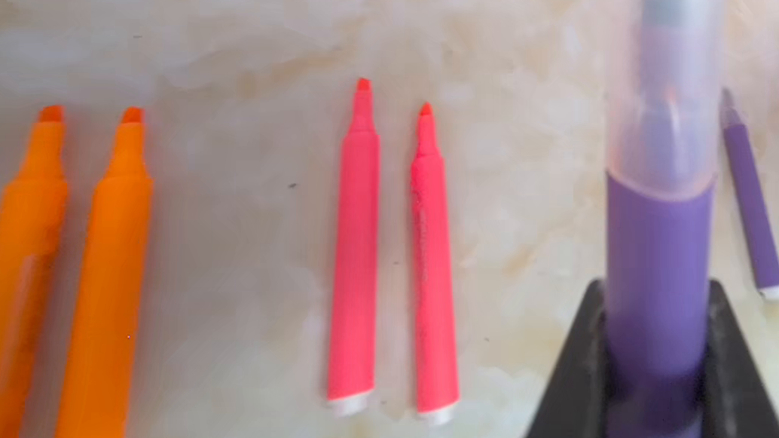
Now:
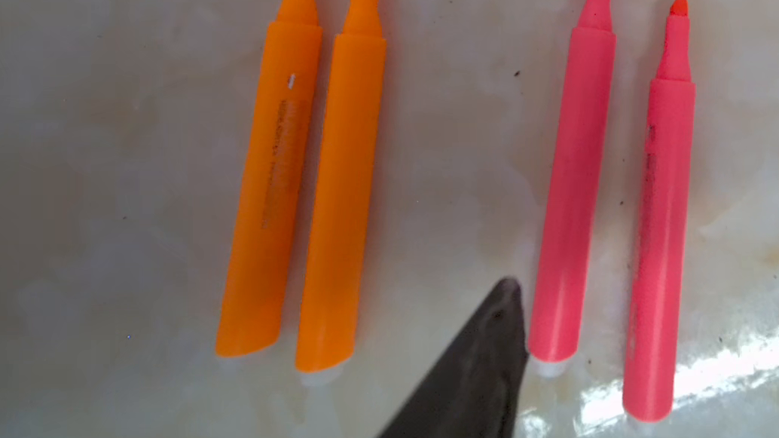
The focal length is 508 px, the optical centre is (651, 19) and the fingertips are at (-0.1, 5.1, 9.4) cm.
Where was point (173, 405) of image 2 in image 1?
out of view
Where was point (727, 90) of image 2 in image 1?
[465, 162]
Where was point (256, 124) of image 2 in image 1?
out of view
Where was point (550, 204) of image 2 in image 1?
[337, 279]
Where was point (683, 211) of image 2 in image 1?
[447, 248]
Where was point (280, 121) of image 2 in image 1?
[19, 278]
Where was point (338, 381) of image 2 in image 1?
out of view
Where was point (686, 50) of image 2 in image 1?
[434, 136]
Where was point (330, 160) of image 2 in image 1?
[94, 296]
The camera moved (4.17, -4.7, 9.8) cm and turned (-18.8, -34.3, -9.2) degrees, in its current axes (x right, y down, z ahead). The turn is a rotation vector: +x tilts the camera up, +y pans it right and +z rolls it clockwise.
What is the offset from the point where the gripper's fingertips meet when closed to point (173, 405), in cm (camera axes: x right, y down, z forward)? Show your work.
Match in image 1: out of view, so can't triangulate
Depth by eye ≈ 16.1 cm
Right of the camera ≈ -15.2 cm
Down from the camera ≈ 11.5 cm
Offset = (right, down, depth) - fingertips = (-15.2, 11.5, 16.1) - (-0.1, 5.1, 9.4) = (-15.1, 6.4, 6.7) cm
If I closed now, would that point be between the fingertips? no
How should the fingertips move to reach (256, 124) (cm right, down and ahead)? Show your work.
Match in image 1: out of view, so can't triangulate
Depth by eye ≈ 15.7 cm
Right of the camera ≈ -12.2 cm
Down from the camera ≈ 3.0 cm
Offset = (right, down, depth) - fingertips = (-12.2, 3.0, 15.7) - (-0.1, 5.1, 9.4) = (-12.1, -2.1, 6.3) cm
If I closed now, would that point be between the fingertips? no
